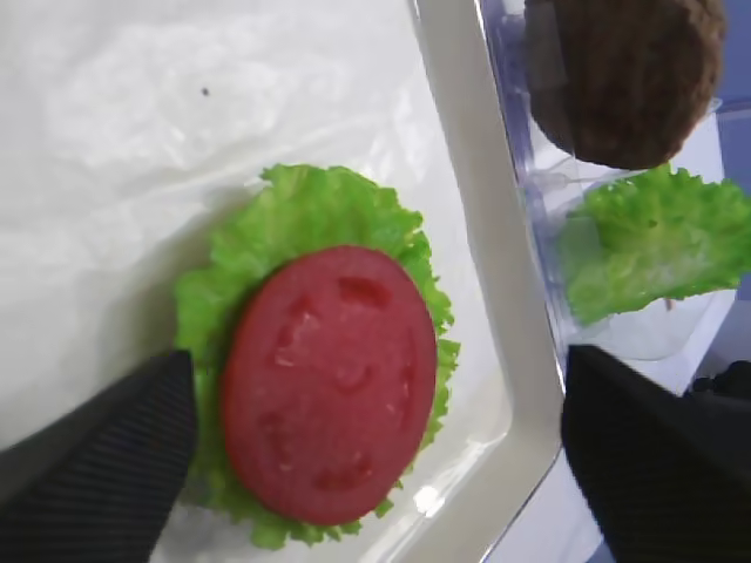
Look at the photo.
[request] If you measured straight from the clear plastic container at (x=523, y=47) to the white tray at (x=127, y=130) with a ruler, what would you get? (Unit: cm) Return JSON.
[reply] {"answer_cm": 20.9}
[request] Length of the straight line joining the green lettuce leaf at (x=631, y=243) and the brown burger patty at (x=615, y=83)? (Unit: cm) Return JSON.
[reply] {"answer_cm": 9.0}
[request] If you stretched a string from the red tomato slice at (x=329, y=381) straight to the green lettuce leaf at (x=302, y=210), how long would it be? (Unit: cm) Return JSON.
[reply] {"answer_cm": 5.2}
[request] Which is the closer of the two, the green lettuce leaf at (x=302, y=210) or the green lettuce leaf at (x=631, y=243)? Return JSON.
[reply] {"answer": "green lettuce leaf at (x=302, y=210)"}
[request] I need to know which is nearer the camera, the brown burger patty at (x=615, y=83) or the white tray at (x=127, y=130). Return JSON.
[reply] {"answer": "white tray"}
